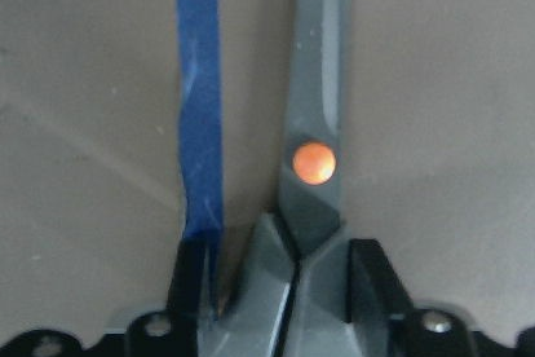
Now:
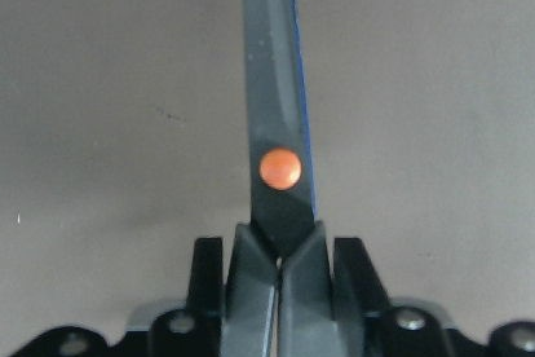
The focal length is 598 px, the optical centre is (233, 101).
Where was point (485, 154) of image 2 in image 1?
[509, 157]
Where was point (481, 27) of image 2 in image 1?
out of view
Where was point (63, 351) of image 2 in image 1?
on the gripper
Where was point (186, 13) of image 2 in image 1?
out of view
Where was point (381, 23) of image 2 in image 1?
out of view
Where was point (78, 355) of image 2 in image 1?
on the gripper
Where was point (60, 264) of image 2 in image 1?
out of view
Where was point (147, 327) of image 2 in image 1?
on the gripper
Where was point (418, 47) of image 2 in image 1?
out of view
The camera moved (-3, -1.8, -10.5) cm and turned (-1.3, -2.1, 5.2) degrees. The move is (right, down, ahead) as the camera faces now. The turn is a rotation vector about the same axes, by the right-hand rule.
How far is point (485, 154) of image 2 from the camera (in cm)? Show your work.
Same point in image 1: (509, 157)
Lens distortion: small
With the camera's turn undone = (509, 157) rotated by (1.3, 2.1, -5.2) degrees = (539, 118)
Disparity in x = 539 − 485 = 54 px
Pixels from centre = 539 − 233 = 306 px
Depth = (focal length × move right − pixels from centre × move ahead) ÷ disparity = (598 × (-3) − 306 × (-10.5)) ÷ 54 = (-1794 − (-3213)) ÷ 54 = 1419 ÷ 54 = 26.3 cm
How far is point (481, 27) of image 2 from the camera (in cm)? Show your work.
Same point in image 1: out of view, so can't triangulate
Depth by eye ≈ 24.6 cm
